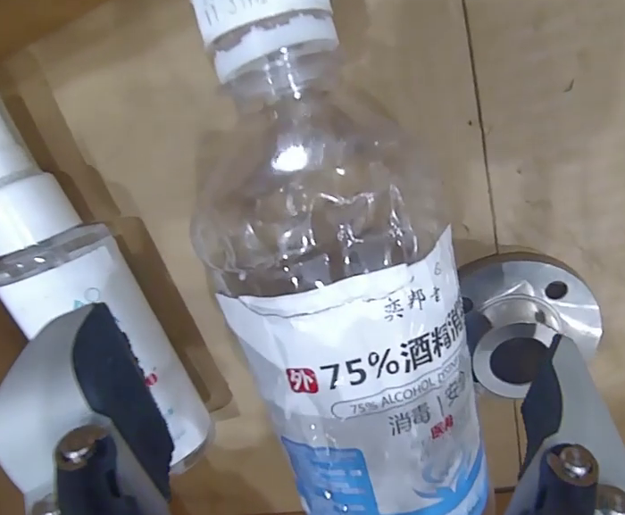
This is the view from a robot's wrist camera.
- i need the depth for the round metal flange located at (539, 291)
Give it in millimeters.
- About 149 mm.
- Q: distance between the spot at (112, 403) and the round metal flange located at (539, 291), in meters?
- Roughly 0.140 m.
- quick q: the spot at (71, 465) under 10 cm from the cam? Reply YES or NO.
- YES
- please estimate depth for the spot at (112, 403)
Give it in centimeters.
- That's 8.8 cm.
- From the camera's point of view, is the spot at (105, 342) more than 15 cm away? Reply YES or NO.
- NO
